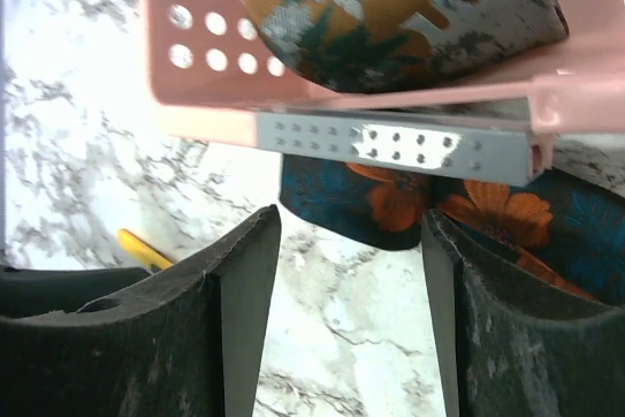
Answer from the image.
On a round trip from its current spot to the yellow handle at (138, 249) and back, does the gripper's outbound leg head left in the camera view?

yes

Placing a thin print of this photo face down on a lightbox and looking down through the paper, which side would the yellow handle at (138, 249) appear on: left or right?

right

